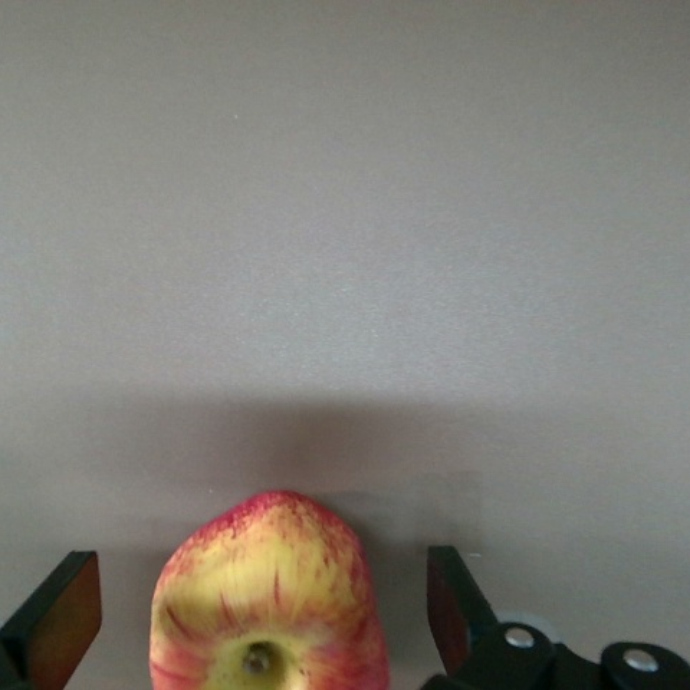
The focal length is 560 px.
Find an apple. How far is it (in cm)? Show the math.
Location: (263, 603)
Edge pixels: (155, 590), (373, 590)
Size in the image = 373 - 155 = 218 px
True size ≈ 6.2 cm
Distance from the camera = focal length × true size / size in the image = 560 × 6.2 / 218 = 15.9 cm
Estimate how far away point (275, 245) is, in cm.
20.5
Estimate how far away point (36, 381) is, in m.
0.210
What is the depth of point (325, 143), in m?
0.204
